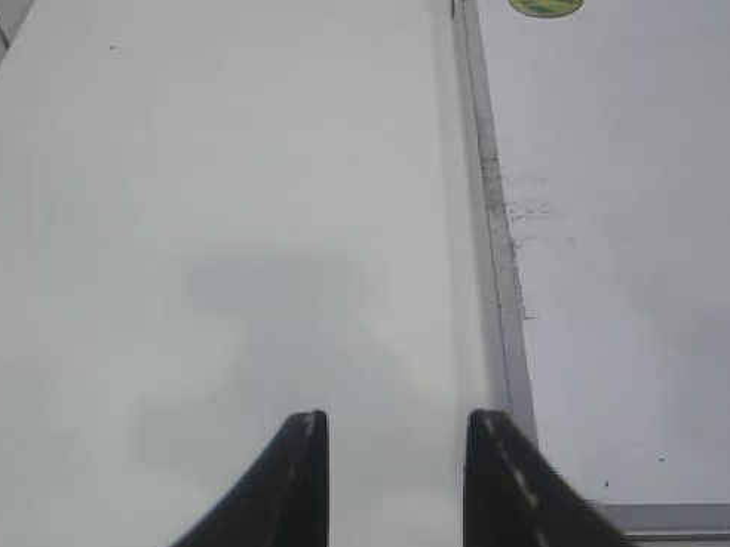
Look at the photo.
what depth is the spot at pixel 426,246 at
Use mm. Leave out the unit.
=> 413
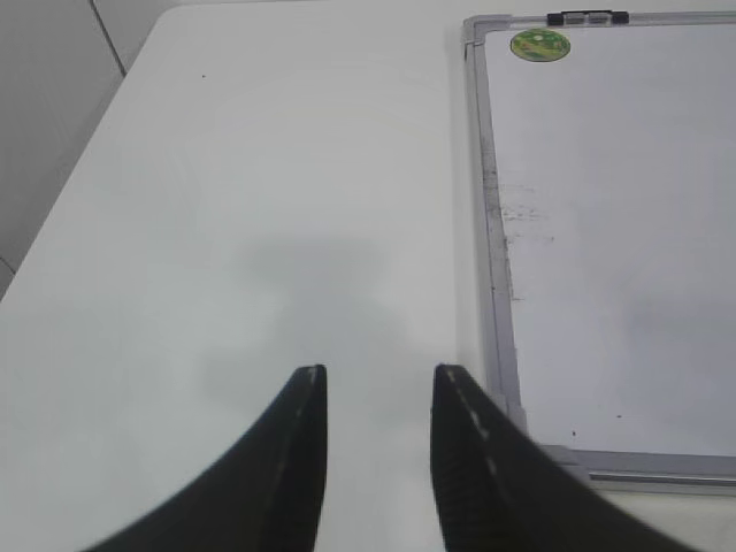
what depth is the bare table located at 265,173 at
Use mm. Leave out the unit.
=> 466
